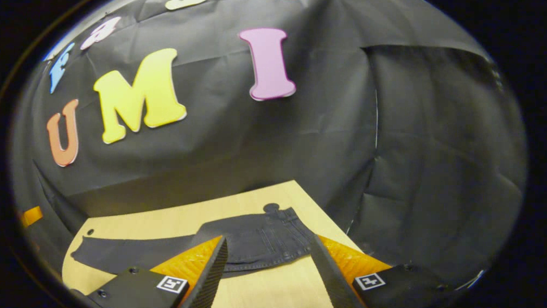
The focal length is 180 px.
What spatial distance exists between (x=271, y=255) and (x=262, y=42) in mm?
733

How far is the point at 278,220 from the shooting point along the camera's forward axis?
0.42 meters

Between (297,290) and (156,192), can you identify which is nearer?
(297,290)

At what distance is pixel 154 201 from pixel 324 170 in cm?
70.1

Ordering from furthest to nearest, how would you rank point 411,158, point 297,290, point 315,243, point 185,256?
point 411,158 → point 297,290 → point 315,243 → point 185,256

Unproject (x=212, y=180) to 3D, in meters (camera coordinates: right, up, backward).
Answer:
(-0.219, -0.106, -0.593)

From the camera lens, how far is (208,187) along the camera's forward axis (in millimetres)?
595

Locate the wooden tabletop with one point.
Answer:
(266, 305)

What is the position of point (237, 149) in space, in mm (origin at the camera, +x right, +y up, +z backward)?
(-121, 18, -588)

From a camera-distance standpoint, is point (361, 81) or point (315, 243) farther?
point (361, 81)

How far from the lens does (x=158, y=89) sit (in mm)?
458

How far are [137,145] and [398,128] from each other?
3.262 feet

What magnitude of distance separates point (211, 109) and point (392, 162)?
761 mm

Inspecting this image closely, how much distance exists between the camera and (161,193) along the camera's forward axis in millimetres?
544

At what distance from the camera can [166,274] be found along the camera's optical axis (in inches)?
2.47

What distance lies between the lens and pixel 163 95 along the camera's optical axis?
46.9 centimetres

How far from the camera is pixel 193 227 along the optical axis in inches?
17.39

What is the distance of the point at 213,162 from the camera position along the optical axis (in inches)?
22.63
